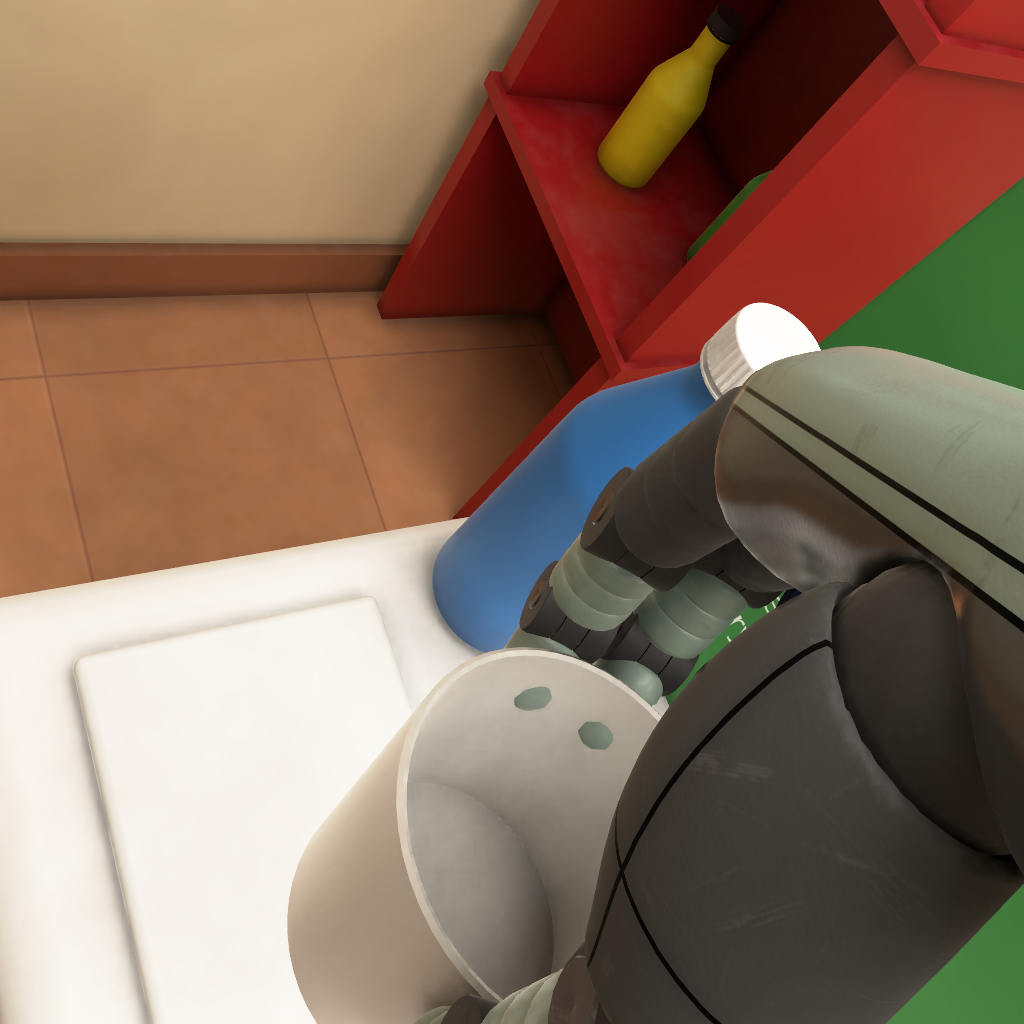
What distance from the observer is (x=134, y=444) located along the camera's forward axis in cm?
134.4

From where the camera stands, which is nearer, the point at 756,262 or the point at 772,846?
the point at 772,846

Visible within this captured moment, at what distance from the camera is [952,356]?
33.5 centimetres

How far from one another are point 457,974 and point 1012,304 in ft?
0.90

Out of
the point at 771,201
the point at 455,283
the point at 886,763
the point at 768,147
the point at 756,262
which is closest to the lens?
the point at 886,763

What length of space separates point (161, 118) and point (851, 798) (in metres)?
1.29

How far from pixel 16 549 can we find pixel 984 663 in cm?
132.0

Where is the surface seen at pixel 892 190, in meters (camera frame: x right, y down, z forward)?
(0.382, -0.323, 0.955)

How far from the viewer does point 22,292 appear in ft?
4.42

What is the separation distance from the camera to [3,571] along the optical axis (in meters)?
1.20

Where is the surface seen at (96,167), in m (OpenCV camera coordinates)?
(-0.531, -0.440, 1.215)

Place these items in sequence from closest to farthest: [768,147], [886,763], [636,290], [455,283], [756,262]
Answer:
[886,763]
[756,262]
[636,290]
[768,147]
[455,283]

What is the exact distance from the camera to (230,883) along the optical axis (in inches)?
14.09

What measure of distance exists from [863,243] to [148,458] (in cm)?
97.3

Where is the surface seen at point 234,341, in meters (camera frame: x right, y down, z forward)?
(-0.434, -0.267, 1.489)

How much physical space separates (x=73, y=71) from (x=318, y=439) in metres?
0.59

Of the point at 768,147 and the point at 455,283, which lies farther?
the point at 455,283

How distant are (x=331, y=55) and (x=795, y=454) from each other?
122.7cm

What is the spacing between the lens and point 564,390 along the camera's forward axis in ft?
5.76

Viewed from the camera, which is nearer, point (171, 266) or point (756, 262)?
point (756, 262)

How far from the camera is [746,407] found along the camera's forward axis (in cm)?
14.3

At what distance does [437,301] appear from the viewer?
1646 mm

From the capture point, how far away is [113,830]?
1.148 feet
